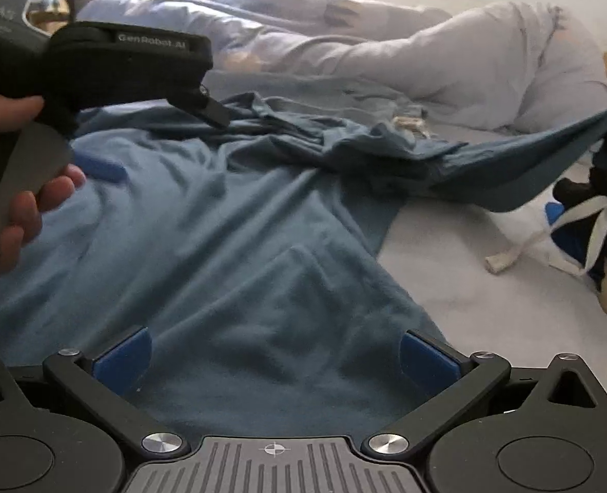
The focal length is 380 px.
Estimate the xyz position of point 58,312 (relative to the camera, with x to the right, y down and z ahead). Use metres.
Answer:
(-0.134, 0.037, 0.179)

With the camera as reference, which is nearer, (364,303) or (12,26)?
(12,26)

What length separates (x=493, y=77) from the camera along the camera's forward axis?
762mm

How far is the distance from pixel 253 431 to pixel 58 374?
3.91 inches

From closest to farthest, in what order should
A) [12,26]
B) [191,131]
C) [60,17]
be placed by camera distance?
[12,26], [191,131], [60,17]

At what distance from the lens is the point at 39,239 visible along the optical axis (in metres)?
0.235

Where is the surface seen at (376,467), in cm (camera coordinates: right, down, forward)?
(1.2, 3.3, 5.1)

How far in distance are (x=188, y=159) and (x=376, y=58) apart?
51.5 centimetres

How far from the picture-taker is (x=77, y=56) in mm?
132

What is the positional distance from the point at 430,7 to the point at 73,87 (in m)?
1.087

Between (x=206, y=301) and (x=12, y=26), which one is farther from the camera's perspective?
(x=206, y=301)

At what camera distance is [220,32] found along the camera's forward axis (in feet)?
2.465

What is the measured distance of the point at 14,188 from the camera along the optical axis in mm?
140

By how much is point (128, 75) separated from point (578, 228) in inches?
14.68

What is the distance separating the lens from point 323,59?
721 mm

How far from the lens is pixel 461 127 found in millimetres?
813

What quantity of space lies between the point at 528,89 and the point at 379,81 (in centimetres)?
44.0

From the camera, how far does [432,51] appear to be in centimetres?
70.5

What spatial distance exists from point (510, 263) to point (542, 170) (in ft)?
0.290

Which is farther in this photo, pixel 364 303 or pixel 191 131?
pixel 191 131

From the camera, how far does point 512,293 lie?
26.0 centimetres

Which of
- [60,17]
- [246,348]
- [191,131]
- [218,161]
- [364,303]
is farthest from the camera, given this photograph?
[60,17]

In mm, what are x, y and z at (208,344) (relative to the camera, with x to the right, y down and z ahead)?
(-47, 49, 184)
